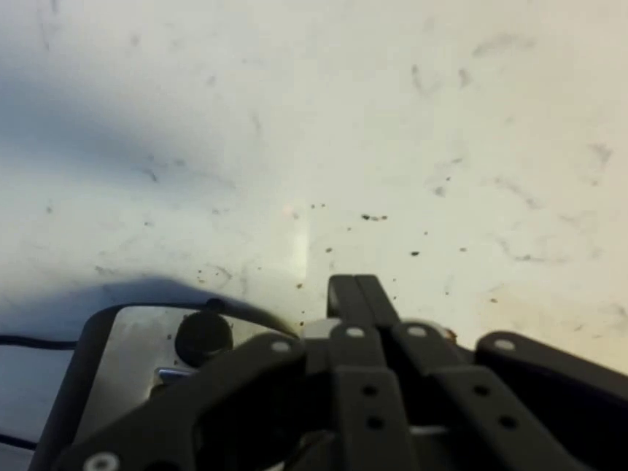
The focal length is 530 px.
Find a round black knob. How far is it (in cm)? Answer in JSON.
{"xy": [205, 334], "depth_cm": 26.1}
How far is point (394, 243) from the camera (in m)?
0.258
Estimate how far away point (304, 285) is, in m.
0.289
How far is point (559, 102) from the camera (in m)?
0.196
